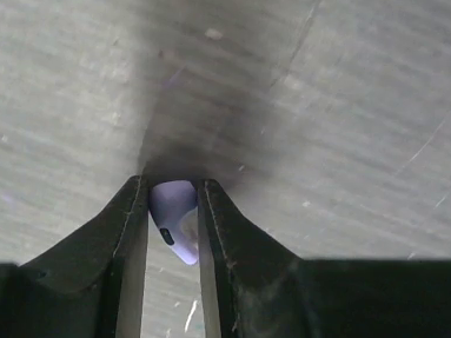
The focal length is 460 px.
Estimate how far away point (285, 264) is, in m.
0.08
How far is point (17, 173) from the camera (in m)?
0.15
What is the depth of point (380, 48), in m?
0.13
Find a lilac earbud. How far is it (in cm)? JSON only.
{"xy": [174, 197], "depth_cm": 14.3}
